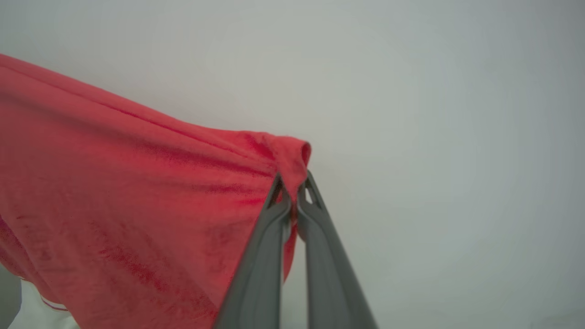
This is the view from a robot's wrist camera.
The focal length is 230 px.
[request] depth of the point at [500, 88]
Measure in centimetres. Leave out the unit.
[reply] 26.7
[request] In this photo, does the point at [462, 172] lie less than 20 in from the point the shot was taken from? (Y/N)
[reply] Y.
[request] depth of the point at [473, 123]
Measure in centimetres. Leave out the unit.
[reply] 27.2
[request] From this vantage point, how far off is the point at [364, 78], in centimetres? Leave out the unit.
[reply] 27.6
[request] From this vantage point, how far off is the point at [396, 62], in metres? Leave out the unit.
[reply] 0.265
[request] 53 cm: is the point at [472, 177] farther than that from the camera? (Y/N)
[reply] N.
